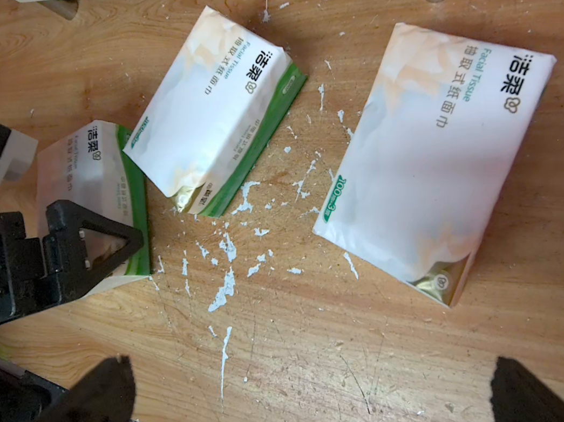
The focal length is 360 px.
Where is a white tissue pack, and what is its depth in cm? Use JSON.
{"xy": [455, 91], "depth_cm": 19.9}
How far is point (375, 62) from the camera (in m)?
0.286
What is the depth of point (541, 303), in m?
0.211
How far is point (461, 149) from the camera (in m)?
0.192
